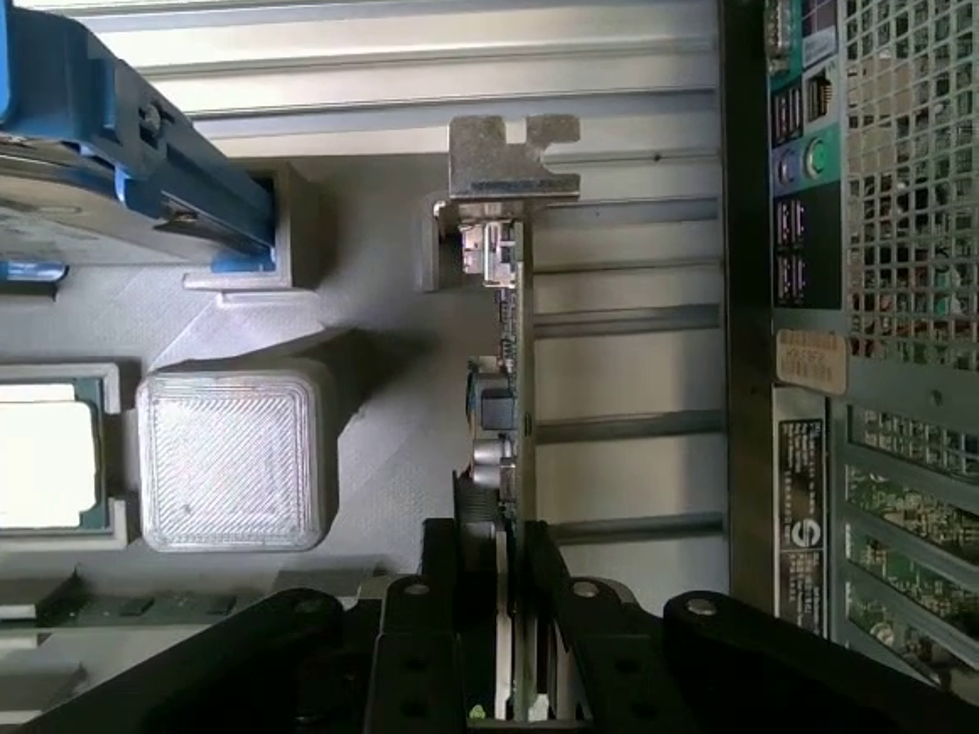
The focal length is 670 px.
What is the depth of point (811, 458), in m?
0.228
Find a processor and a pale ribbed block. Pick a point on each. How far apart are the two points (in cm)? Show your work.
Processor: at (34, 449), depth: about 22.1 cm
Pale ribbed block: at (228, 456), depth: about 9.9 cm
Difference in the image plane: about 10.6 cm
Depth difference = 22.1 - 9.9 = 12.2 cm
Straight-line distance = sqrt(difference in the image plane^2 + depth difference^2) = sqrt(10.6^2 + 12.2^2) = 16.2 cm
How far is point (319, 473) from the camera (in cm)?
10.1
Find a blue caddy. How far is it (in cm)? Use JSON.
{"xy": [88, 98], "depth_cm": 8.7}
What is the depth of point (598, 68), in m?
0.238
